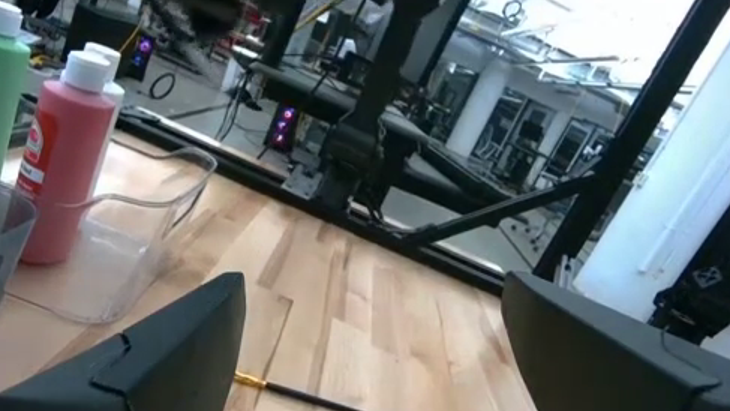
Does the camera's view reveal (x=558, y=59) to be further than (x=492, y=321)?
Yes

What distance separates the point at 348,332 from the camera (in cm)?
48.1

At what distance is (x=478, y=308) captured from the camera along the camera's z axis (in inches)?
27.69

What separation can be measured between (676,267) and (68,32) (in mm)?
4797

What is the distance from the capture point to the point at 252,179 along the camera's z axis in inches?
29.46

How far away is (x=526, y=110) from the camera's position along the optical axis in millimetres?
4396

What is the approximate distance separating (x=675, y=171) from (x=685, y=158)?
0.359ft

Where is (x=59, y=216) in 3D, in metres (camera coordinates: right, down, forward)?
(-0.231, 0.008, 0.350)

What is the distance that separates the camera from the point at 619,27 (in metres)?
4.391

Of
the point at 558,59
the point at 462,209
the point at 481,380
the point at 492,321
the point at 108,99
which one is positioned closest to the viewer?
the point at 108,99

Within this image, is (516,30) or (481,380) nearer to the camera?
(481,380)

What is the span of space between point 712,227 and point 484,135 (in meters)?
1.841

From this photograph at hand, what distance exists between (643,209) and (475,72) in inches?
70.70

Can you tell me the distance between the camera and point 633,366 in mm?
70

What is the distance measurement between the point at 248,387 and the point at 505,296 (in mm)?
280

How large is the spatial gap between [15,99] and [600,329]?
470 millimetres

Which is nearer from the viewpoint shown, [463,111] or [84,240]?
[84,240]

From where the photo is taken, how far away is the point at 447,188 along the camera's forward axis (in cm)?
120.5

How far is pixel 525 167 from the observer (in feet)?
14.692

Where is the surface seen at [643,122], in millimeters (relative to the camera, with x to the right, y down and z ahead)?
(395, -118, 712)

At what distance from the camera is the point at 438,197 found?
1208 mm

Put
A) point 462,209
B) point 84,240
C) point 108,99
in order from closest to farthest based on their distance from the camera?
point 108,99, point 84,240, point 462,209

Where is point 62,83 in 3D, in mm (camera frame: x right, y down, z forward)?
(-215, -87, 329)
